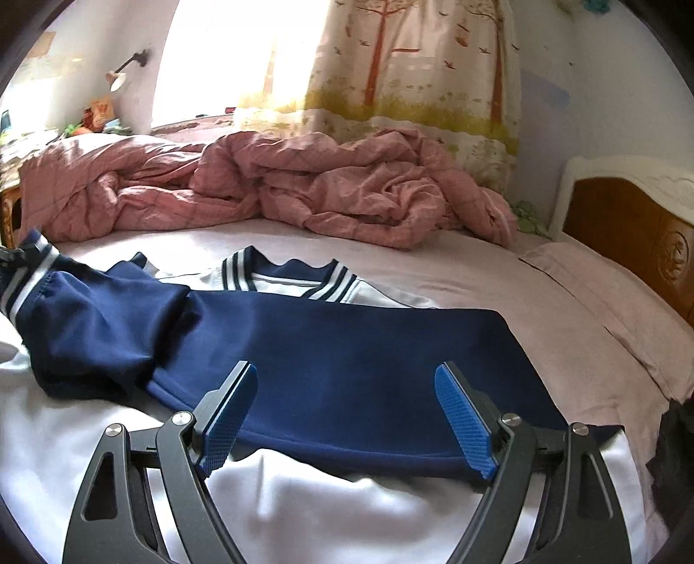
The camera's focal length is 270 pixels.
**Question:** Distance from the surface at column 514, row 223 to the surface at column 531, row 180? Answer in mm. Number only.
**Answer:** 604

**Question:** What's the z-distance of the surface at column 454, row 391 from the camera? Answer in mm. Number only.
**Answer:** 92

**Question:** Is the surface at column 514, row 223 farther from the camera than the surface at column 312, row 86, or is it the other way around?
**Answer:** surface at column 312, row 86

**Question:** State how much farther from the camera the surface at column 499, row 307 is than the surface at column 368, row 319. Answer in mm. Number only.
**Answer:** 87

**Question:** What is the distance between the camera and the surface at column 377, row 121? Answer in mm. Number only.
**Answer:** 876

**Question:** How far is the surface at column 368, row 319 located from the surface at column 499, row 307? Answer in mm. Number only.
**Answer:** 229

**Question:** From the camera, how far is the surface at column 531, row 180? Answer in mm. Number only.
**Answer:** 951

